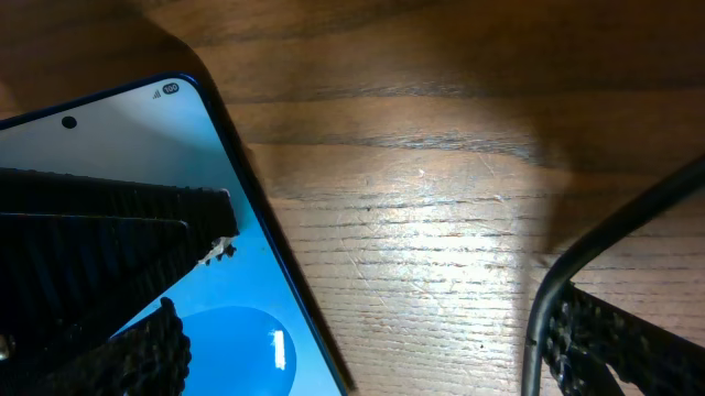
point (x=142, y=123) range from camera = 0.117 meters.
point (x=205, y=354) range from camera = 0.152 meters.
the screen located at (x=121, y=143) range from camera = 0.115 meters.
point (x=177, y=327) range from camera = 0.096 meters.
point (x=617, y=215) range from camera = 0.093 meters.
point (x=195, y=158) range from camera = 0.120 meters.
